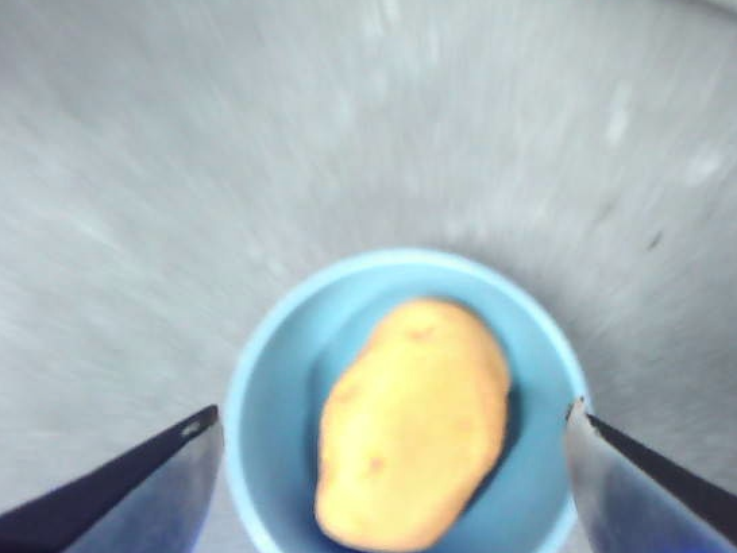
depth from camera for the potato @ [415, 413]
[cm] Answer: about 20.3 cm
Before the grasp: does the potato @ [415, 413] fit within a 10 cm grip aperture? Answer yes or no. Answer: yes
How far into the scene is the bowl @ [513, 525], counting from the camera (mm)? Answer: about 216 mm
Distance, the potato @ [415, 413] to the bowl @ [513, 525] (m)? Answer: about 0.056 m
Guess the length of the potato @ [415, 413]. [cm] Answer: about 9.2 cm
